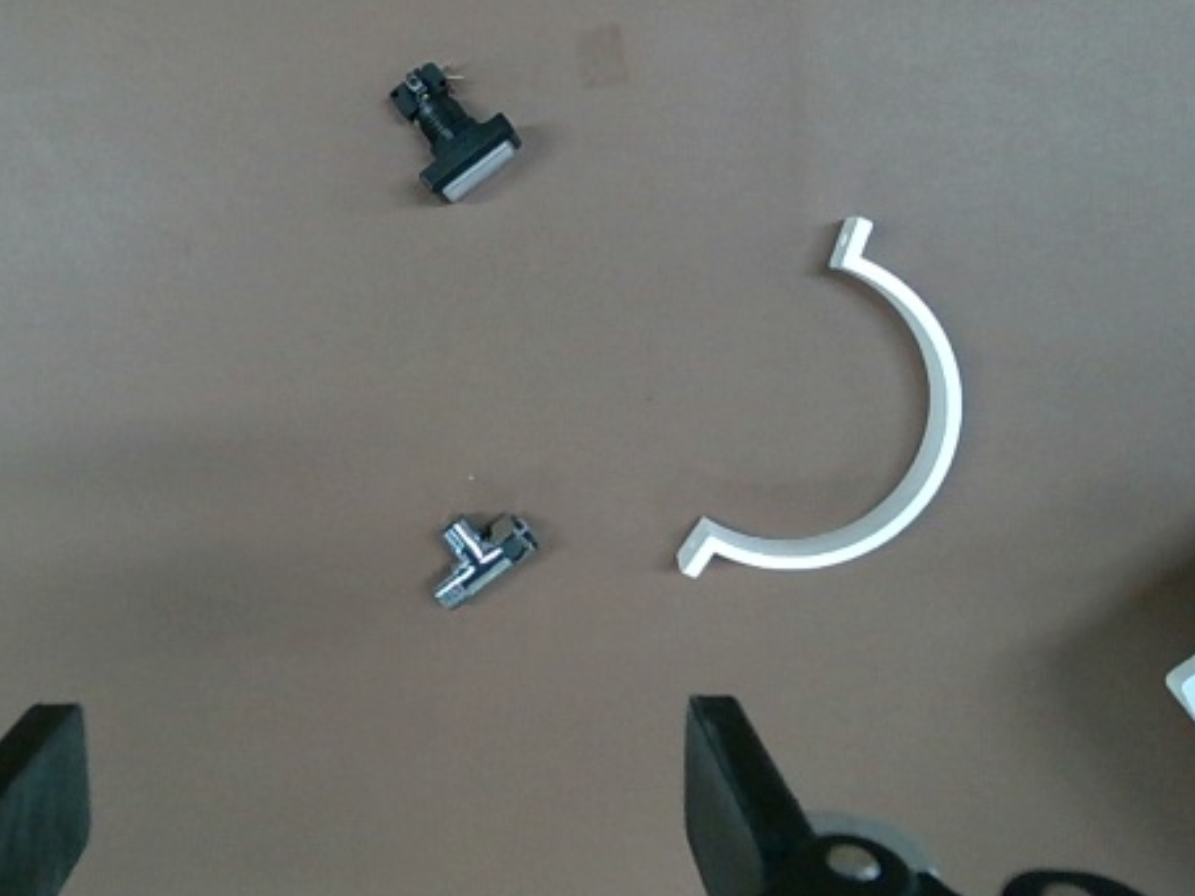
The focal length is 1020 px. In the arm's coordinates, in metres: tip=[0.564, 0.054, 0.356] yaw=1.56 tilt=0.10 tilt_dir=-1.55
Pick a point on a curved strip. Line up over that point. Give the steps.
Curved strip: at (863, 535)
Spot straight below the gripper: (510, 394)
Offset right in the image ≈ 0.175 m
Offset up in the image ≈ -0.069 m
Image right, in the arm's axes = (cos(yaw), sin(yaw)) = (cos(1.56), sin(1.56)) = (0.011, 1.000)
Image up, in the arm's axes = (-sin(yaw), cos(yaw)) = (-1.000, 0.011)
Move = offset right × image right + offset up × image up = 0.175 × (0.011, 1.000) + (-0.069) × (-1.000, 0.011) = (0.071, 0.174) m
New position = tip + move = (0.564, 0.054) + (0.071, 0.174) = (0.635, 0.228) m
Length of the move = √(0.071² + 0.174²) = 0.188 m
Lined up before the move (within 0.02 m)? 0.188 ≥ 0.02, so no
